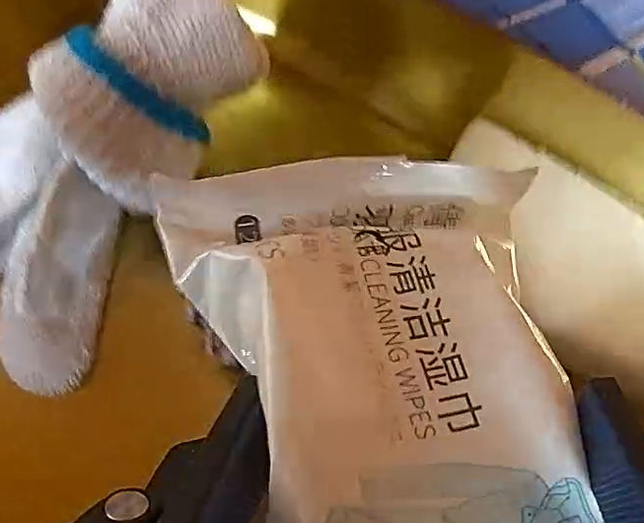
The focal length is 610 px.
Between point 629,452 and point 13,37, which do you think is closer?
point 629,452

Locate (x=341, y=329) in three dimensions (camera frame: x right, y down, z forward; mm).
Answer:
(4, 13, 114)

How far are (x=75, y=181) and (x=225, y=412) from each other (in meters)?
0.069

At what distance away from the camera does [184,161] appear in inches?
5.63

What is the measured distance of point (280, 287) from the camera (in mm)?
115

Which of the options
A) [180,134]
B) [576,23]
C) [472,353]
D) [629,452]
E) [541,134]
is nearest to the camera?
[629,452]

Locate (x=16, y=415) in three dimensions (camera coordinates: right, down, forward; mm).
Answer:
(-80, 40, 140)

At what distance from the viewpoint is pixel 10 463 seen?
0.441ft

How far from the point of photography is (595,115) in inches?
6.35

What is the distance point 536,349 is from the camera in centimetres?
11.5

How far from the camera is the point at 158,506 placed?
0.273 ft

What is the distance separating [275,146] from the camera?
0.608 ft

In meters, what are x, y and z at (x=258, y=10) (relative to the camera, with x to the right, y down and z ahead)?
(-0.023, -0.083, 0.191)

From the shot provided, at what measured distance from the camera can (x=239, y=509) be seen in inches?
3.75

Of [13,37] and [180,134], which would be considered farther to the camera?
[13,37]

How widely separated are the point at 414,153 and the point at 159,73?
0.305ft

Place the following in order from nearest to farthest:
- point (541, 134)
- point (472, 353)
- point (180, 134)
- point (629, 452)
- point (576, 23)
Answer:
1. point (629, 452)
2. point (472, 353)
3. point (180, 134)
4. point (541, 134)
5. point (576, 23)

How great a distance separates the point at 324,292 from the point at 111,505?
0.057 meters

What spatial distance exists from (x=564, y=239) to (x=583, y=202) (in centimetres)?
1.6

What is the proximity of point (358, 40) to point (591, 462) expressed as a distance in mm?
140

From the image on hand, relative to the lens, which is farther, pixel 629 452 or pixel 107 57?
pixel 107 57

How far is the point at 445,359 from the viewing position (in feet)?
0.374

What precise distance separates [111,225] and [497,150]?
11.1cm
